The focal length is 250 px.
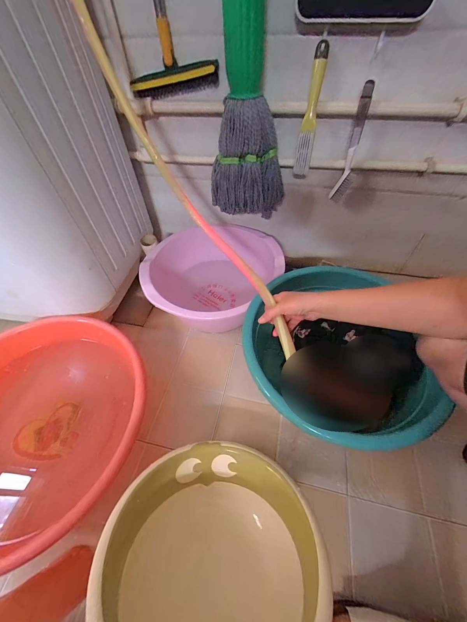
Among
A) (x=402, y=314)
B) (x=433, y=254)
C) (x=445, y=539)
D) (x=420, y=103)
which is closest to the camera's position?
(x=402, y=314)

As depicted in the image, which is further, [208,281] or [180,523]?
[208,281]

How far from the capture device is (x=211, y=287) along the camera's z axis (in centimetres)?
85.2

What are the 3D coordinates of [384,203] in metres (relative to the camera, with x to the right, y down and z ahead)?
(0.439, -0.313, 0.726)

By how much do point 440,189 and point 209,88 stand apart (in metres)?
0.639

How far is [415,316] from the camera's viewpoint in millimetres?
371

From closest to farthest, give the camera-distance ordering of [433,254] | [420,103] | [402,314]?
[402,314], [420,103], [433,254]

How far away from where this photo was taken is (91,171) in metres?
0.572

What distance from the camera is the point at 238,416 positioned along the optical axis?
613 mm

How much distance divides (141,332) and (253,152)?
590mm

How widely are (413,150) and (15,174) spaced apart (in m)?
0.856

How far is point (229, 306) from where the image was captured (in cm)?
80.8

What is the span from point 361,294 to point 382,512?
47.0 cm

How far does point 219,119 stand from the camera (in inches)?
24.44

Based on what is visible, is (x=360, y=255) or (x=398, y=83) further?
(x=360, y=255)

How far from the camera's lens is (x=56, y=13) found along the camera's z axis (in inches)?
17.11

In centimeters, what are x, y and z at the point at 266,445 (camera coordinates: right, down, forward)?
(7.6, 30.8, 57.0)

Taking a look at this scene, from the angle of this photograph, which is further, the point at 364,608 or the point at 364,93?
the point at 364,93

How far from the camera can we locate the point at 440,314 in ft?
1.160

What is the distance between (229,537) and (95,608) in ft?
0.838

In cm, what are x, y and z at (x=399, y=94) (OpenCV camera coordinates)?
(34.2, -44.9, 51.5)

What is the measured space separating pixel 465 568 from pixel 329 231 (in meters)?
0.832

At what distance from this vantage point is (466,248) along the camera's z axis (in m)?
0.774
